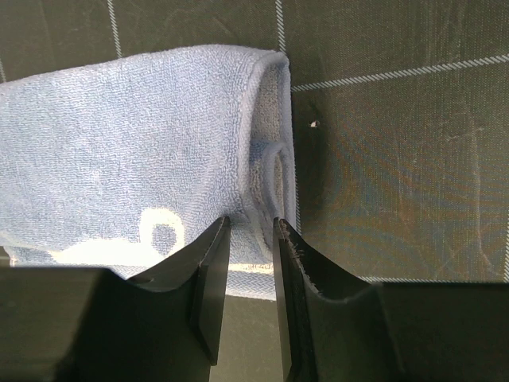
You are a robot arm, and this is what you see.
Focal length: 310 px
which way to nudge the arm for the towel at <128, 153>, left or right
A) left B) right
A
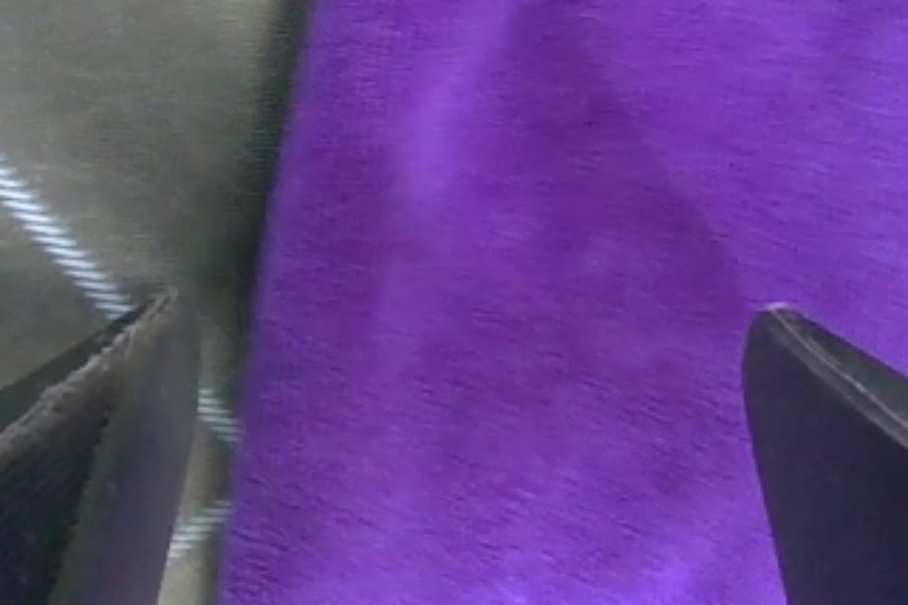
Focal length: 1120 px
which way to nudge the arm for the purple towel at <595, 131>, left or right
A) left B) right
B
